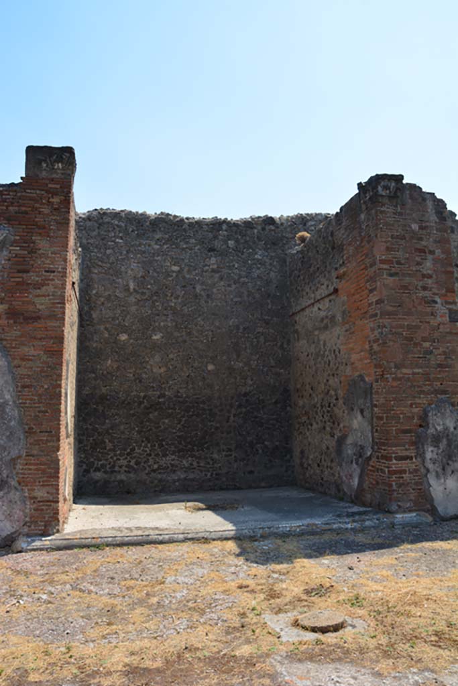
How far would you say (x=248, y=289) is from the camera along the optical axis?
36.9 feet

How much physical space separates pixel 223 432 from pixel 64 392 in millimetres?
4421

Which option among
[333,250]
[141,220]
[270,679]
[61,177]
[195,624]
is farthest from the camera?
[141,220]

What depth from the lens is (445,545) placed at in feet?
20.2

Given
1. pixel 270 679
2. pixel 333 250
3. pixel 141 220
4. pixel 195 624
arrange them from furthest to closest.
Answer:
pixel 141 220 → pixel 333 250 → pixel 195 624 → pixel 270 679

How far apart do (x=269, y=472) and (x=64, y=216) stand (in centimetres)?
647

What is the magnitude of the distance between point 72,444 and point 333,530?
4467 mm

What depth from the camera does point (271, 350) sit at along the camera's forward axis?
36.7 ft

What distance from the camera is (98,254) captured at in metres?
10.6

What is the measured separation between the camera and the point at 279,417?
36.2 feet

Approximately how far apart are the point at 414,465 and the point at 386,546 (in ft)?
5.36

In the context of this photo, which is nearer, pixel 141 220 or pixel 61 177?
pixel 61 177

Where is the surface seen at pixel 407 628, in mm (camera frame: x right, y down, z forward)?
(1278, 2044, 3801)

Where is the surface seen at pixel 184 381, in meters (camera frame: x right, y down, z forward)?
(-0.89, 0.77, 10.66)

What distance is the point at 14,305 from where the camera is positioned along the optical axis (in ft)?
22.2

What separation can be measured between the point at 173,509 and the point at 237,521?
4.91 feet

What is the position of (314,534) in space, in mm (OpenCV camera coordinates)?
(1089, 2448, 6785)

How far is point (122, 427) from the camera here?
1023 cm

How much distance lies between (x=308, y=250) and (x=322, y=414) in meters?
3.18

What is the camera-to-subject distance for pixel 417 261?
7828mm

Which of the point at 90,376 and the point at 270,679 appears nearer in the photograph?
the point at 270,679

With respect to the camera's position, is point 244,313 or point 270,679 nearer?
point 270,679

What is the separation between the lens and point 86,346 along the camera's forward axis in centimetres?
1026
